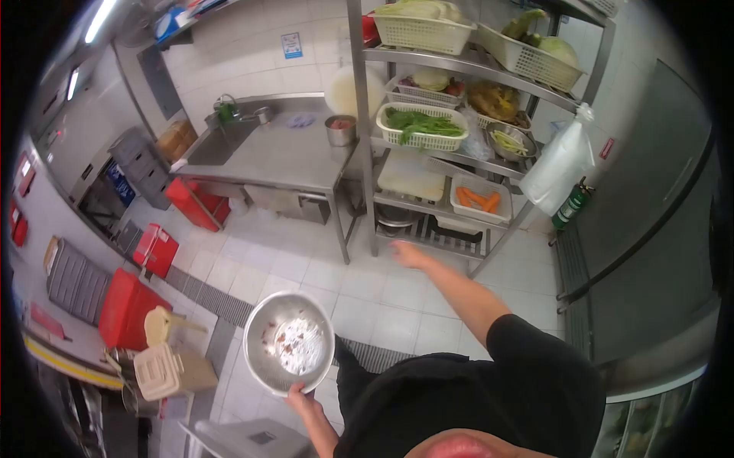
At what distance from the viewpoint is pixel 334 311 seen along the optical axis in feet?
5.796

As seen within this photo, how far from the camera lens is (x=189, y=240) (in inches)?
75.40

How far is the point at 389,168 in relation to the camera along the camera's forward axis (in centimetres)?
122.6

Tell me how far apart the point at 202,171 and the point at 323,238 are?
3.596 feet

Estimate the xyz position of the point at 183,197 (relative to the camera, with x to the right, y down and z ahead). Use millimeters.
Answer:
(-1661, -352, 1613)

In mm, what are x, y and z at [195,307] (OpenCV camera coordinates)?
(-1541, 630, 1607)

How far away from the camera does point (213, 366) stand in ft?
4.350

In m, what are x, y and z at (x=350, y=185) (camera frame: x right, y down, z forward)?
(-0.153, -0.435, 1.962)

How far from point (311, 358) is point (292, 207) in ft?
2.910

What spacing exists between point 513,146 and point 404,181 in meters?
0.585

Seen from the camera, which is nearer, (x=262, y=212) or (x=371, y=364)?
(x=371, y=364)

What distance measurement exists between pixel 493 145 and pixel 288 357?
1.095 m

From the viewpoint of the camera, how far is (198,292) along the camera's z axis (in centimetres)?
170.2

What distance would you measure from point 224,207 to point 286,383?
6.345 feet

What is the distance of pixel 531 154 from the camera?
0.775 meters

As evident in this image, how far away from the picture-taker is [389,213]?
58.59 inches

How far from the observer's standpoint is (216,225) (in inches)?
78.32

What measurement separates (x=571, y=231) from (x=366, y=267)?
1.831m

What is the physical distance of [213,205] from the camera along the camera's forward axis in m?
1.798
